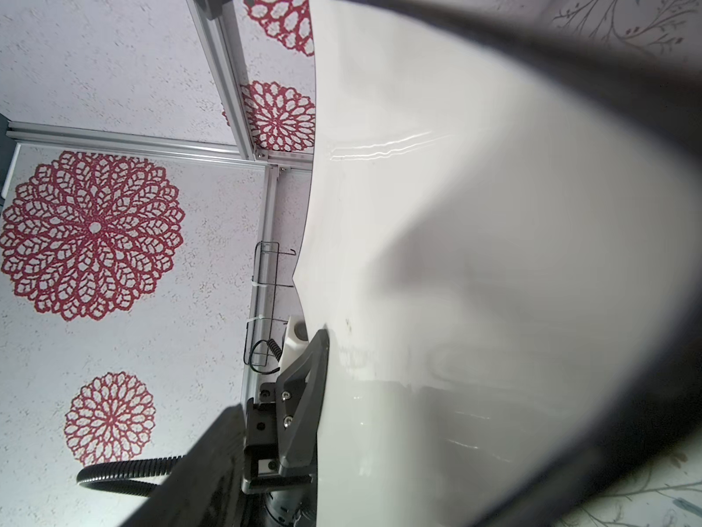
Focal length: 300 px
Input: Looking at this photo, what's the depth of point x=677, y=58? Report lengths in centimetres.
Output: approx. 22.6 cm
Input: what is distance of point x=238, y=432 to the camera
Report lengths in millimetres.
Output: approx. 90 mm
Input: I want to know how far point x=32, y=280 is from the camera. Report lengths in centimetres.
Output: approx. 58.0 cm
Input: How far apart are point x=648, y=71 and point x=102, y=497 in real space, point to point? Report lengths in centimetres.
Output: approx. 94.9 cm
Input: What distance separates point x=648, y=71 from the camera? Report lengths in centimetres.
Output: approx. 24.3 cm
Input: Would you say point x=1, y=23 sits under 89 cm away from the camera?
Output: yes
